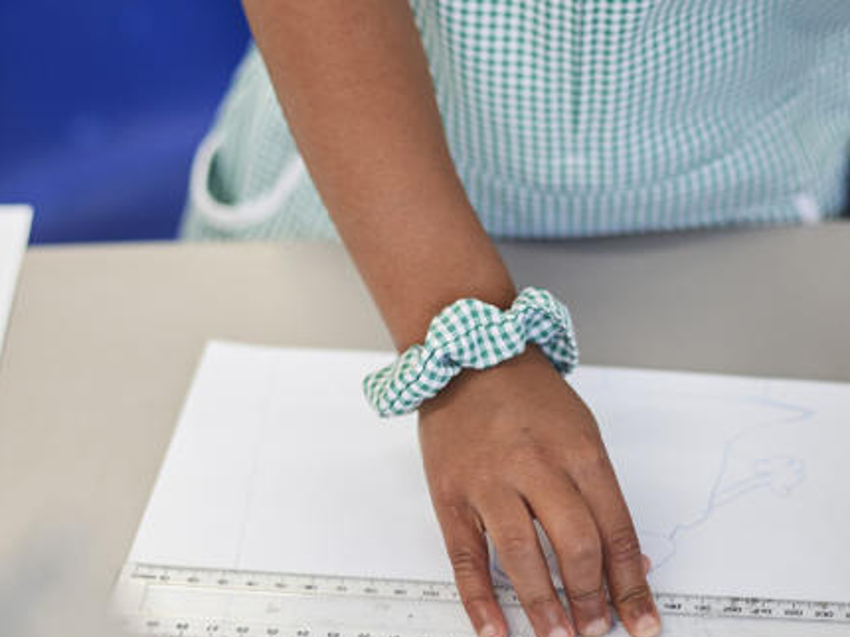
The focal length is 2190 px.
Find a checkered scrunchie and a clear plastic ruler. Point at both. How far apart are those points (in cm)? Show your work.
Checkered scrunchie: at (473, 347), depth ≈ 83.1 cm
Clear plastic ruler: at (453, 636), depth ≈ 78.9 cm
Gap across the image ≈ 10.8 cm
Depth gap = 83.1 - 78.9 = 4.2 cm
Distance = sqrt(gap across the image^2 + depth gap^2) = sqrt(10.8^2 + 4.2^2) = 11.6 cm
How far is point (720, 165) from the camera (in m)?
1.01
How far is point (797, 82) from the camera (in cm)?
103.1
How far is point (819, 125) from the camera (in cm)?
105.4
